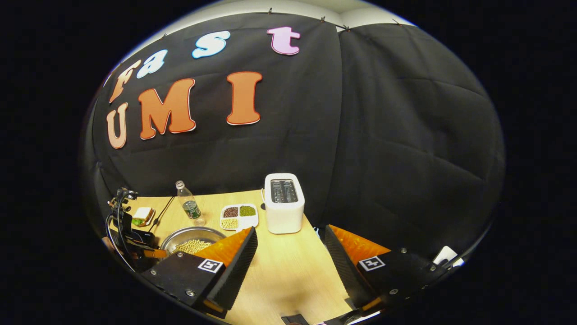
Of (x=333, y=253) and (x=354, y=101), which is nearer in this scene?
(x=333, y=253)

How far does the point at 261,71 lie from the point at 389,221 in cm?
98.5

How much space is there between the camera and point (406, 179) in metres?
0.45

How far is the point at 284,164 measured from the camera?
817mm

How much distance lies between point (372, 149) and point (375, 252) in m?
0.63

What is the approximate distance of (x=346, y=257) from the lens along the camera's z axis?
3.09 inches

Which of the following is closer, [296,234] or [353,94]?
[296,234]

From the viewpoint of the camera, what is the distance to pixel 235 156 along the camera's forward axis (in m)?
0.70

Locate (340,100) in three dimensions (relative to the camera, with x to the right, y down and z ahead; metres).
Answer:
(0.272, -0.391, 0.663)

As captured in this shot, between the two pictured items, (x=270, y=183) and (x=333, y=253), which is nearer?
(x=333, y=253)

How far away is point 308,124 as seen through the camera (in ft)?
2.32

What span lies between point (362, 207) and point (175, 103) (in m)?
1.09

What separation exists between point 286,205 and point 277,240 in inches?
6.63

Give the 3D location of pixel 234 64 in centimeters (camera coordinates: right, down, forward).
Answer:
(-25.1, -51.8, 46.0)

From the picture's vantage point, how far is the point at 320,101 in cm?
66.0

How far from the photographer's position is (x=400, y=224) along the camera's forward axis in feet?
1.48

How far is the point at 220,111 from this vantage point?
558 mm

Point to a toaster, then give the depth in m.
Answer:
(284, 203), 0.409 m
